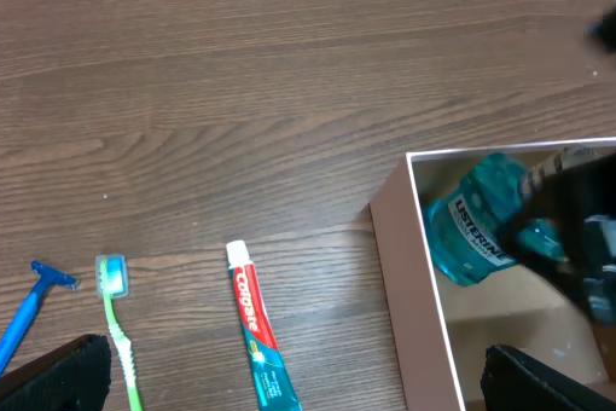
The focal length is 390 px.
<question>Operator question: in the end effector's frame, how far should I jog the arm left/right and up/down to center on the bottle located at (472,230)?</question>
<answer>right: 120mm; down: 51mm</answer>
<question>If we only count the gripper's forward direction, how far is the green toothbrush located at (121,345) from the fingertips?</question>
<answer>166mm</answer>
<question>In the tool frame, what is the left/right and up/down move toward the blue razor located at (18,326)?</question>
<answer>left: 217mm; down: 138mm</answer>
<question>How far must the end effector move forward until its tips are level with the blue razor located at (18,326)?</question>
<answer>165mm</answer>
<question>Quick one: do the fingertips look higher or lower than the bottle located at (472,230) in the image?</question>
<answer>lower</answer>
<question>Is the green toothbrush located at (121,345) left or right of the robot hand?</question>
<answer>left</answer>
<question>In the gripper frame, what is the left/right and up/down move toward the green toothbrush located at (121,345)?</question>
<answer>left: 139mm; down: 157mm</answer>
